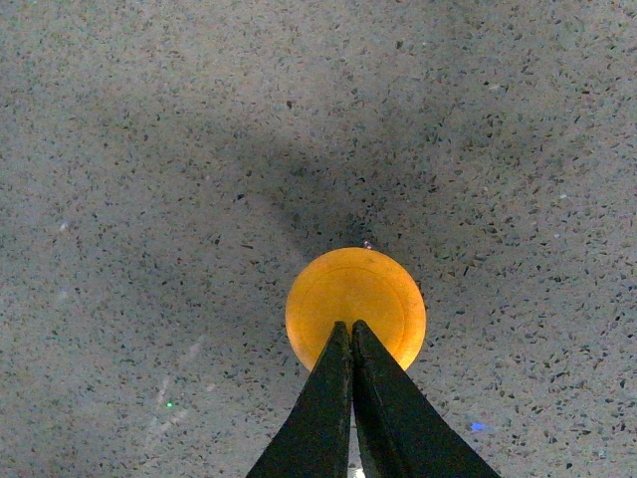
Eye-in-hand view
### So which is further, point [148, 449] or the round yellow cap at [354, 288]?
point [148, 449]

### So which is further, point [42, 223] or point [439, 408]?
point [42, 223]

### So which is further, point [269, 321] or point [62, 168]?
point [62, 168]

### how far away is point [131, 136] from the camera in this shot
20.7 centimeters

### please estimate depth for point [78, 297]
21.0 centimeters

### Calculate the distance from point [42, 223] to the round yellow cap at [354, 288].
19.9 centimeters

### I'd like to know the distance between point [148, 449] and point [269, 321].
9.3 centimeters

